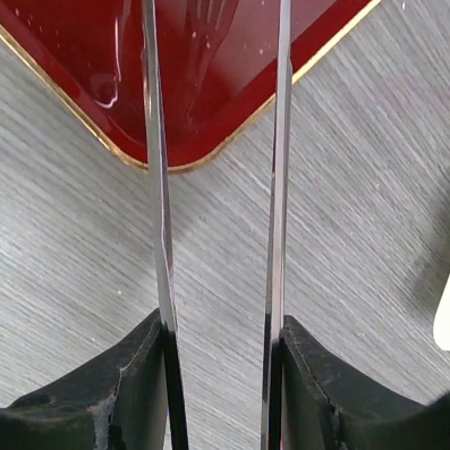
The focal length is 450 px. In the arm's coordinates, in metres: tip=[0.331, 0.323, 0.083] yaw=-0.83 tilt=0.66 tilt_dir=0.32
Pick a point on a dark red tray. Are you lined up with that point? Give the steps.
Dark red tray: at (79, 42)
Going straight down, the gripper lands at: (184, 269)
Gap right in the picture ≈ -0.040 m
Gap up in the picture ≈ 0.093 m
Picture right, in the arm's axes = (cos(yaw), sin(yaw)) = (cos(-0.83), sin(-0.83)) = (0.675, -0.738)
Picture up, in the arm's axes = (-sin(yaw), cos(yaw)) = (0.738, 0.675)
Move = gap right × picture right + gap up × picture up = -0.040 × (0.675, -0.738) + 0.093 × (0.738, 0.675) = (0.042, 0.092) m
New position = tip + move = (0.331, 0.323) + (0.042, 0.092) = (0.373, 0.415) m
Distance to move = √(0.042² + 0.092²) = 0.101 m
Lined up (within 0.02 m)? 0.101 ≥ 0.02, so no
